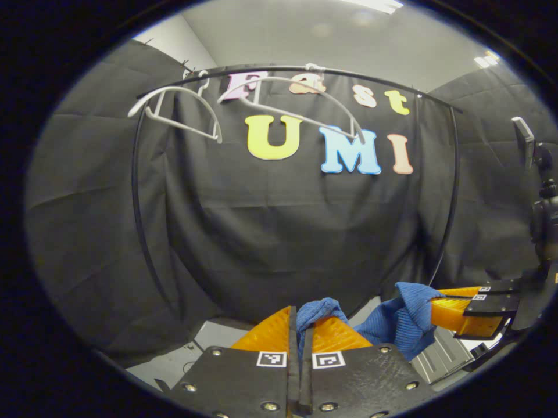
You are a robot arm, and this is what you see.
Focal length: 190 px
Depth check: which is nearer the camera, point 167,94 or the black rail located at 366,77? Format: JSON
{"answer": "black rail located at 366,77"}

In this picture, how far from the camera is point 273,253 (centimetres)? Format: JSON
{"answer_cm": 91.5}

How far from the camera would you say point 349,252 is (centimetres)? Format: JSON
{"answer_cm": 89.9}

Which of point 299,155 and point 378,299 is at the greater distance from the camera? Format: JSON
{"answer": "point 378,299"}

